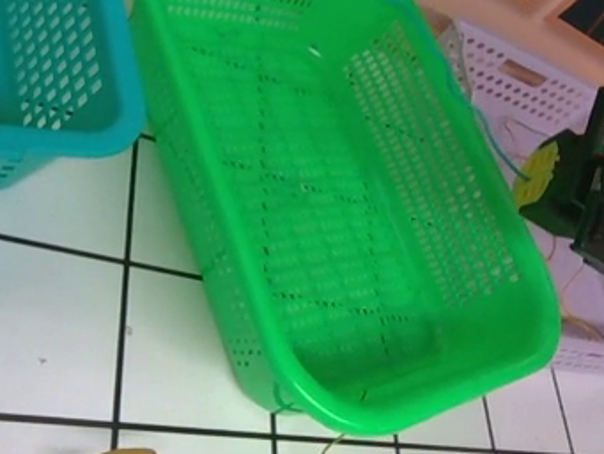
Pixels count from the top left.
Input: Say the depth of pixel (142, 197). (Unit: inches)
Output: Approx. 18.6 inches.
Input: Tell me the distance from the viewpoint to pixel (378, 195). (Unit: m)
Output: Approx. 0.596 meters.
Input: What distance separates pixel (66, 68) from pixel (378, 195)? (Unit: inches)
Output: Approx. 11.0 inches.
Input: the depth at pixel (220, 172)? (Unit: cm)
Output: Approx. 38.5 centimeters.
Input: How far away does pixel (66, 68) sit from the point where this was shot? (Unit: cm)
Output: Approx. 40.5 centimeters.
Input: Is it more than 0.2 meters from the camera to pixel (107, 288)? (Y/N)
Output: Y.
